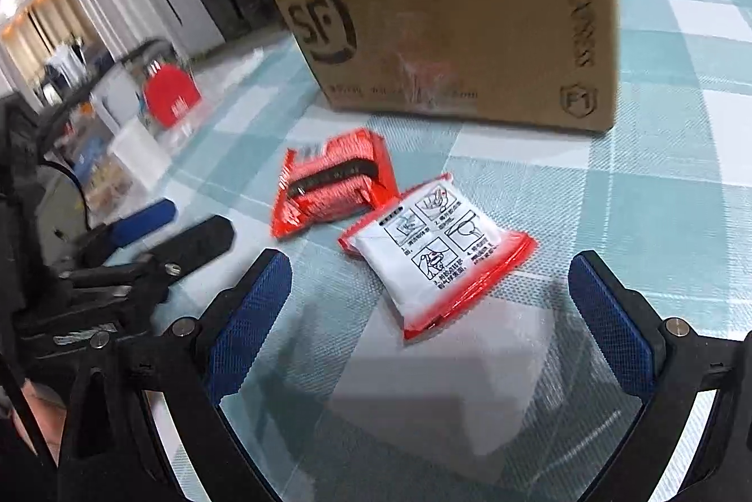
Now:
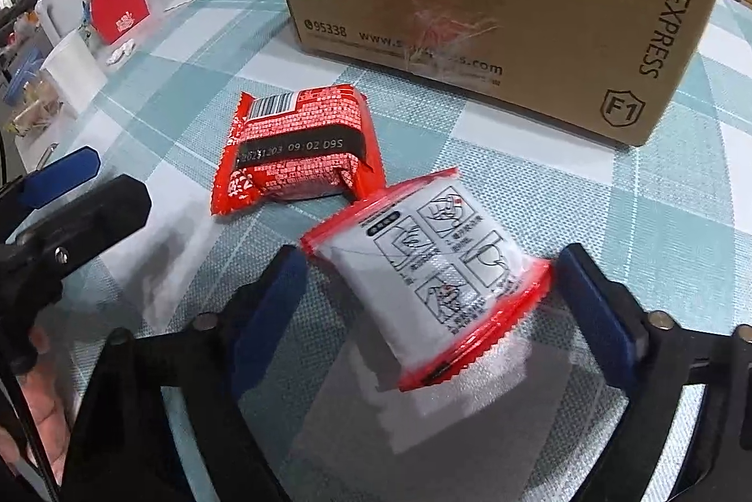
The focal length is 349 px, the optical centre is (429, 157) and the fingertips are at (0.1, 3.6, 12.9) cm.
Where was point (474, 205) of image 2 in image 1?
[456, 194]
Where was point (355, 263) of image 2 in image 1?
[371, 245]
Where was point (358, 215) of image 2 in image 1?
[374, 216]
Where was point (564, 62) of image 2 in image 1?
[517, 75]
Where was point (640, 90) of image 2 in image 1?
[585, 80]
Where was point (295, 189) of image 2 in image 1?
[331, 210]
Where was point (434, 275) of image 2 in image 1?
[425, 246]
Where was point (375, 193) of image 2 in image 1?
[387, 202]
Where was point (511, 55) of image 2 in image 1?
[479, 80]
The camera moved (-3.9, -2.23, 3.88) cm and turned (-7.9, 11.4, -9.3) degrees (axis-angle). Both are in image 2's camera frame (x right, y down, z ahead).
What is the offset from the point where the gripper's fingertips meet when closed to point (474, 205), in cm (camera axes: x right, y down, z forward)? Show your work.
Same point in image 1: (456, 194)
Lens distortion: small
Corrected for the turn = (456, 194) rotated by (7.9, -11.4, 9.3) degrees = (384, 144)
Parallax in x = 384 - 474 = -90 px
Pixels from centre = 384 - 429 = -45 px
Depth = (focal length * move right - pixels from centre * move ahead) / parallax = (349 * (-3.9) - (-45) * 3.88) / (-90) = (-1361.1 - (-174.6)) / (-90) = -1186.5 / (-90) = 13.2 cm
Right of the camera = (x - centre x) * depth / focal length = (474 - 429) * 13.2 / 349 = 1.7 cm
Down from the camera = (y - centre y) * depth / focal length = (205 - 157) * 13.2 / 349 = 1.8 cm
Offset = (right, down, depth) - fingertips = (1.7, 1.8, 13.2) - (0.1, 3.6, 12.9) = (1.6, -1.8, 0.3) cm
Between the fingers? maybe
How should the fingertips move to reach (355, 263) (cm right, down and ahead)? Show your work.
Same point in image 1: (371, 245)
Lens distortion: small
Corrected for the turn = (371, 245) rotated by (7.9, -11.4, 9.3) degrees = (288, 182)
Parallax in y = 182 - 263 = -81 px
Pixels from centre = 182 - 157 = 25 px
Depth = (focal length * move down - pixels from centre * move ahead) / parallax = (349 * (-2.23) - 25 * 3.88) / (-81) = (-778.27 - 97) / (-81) = -875.27 / (-81) = 10.8 cm
Right of the camera ≈ -2.4 cm
Down from the camera ≈ 3.4 cm
Offset = (right, down, depth) - fingertips = (-2.4, 3.4, 10.8) - (0.1, 3.6, 12.9) = (-2.5, -0.2, -2.1) cm
Between the fingers? maybe
